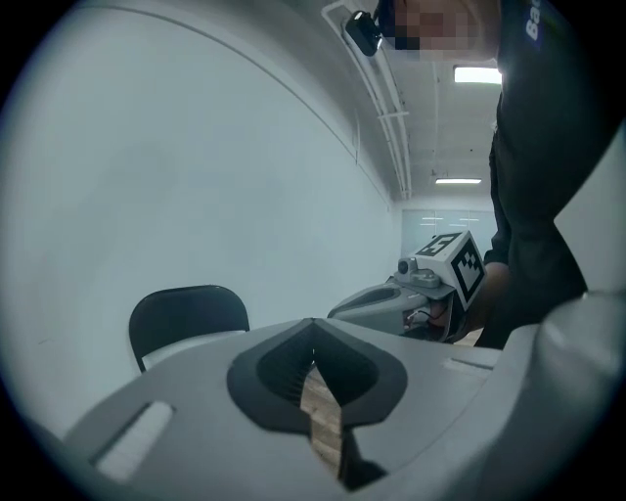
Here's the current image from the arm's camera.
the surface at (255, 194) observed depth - 62.4 centimeters.
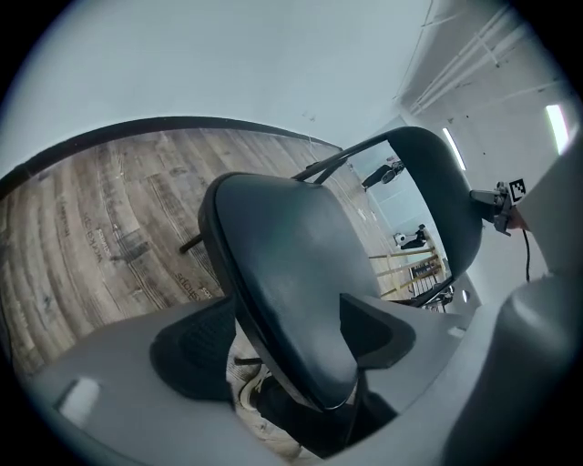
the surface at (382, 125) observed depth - 307.7 centimeters.
